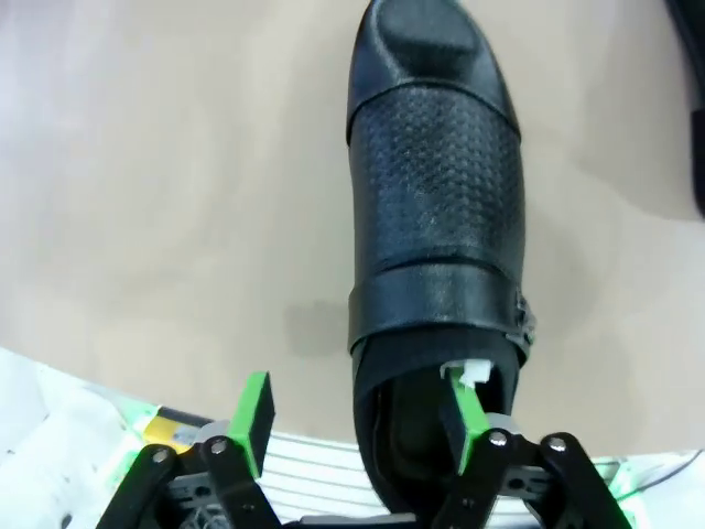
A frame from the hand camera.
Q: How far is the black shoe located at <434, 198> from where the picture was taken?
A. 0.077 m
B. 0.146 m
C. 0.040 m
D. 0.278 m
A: B.
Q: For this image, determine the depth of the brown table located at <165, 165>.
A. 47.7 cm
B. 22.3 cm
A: B.
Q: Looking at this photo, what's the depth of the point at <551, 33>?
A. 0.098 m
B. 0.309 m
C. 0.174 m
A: C.
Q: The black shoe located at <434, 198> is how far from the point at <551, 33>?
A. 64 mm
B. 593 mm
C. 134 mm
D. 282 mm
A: C.
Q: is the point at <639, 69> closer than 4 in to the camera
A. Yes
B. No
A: B.
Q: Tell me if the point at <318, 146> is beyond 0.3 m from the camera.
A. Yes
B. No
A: B.
